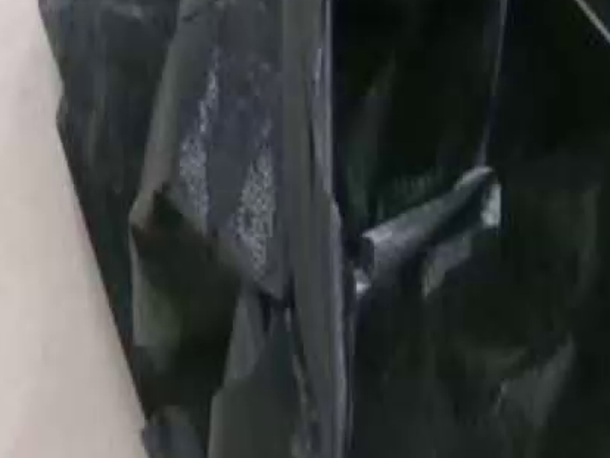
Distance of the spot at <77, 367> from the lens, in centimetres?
27.8 centimetres
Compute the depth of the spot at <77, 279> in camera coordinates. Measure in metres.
0.272 metres
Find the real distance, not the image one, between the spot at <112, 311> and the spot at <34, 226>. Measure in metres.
0.037 metres
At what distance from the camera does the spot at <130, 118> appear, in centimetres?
25.3 centimetres
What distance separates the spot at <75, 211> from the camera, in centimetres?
26.8 centimetres
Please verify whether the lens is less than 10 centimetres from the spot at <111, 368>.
No
